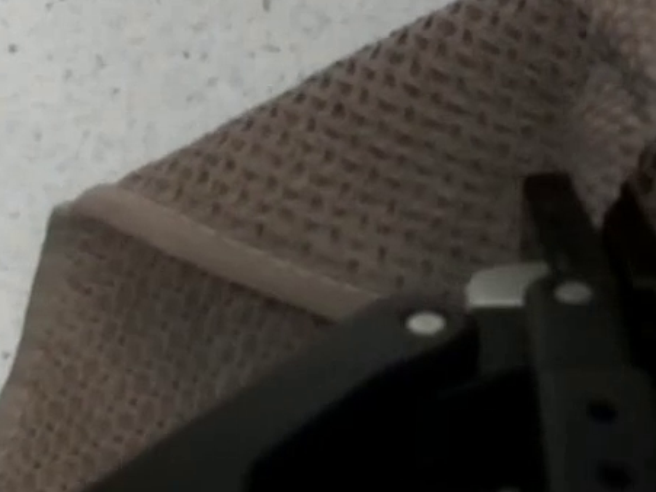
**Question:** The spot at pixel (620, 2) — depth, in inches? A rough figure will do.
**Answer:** Maybe 6 inches.

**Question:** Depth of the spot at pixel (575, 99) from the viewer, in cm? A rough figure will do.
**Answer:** 17 centimetres or so.

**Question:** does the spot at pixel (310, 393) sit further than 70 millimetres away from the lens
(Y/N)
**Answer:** Y

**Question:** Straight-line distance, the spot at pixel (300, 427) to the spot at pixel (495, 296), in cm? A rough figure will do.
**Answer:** Estimated: 4 centimetres.

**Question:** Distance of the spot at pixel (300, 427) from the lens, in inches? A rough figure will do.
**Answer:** The spot at pixel (300, 427) sits about 4 inches away.

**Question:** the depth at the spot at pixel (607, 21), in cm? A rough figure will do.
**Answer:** Approximately 16 centimetres.

